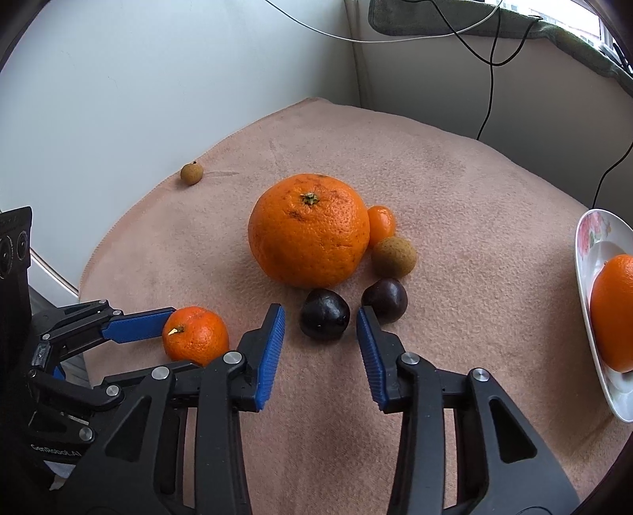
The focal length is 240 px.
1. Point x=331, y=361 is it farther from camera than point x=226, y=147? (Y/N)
N
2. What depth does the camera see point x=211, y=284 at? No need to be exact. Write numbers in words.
Seventeen centimetres
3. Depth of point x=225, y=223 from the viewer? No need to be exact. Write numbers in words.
Twenty centimetres
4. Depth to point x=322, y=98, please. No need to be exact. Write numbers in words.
Thirty-six centimetres
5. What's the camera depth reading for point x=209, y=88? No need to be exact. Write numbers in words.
Twenty-four centimetres
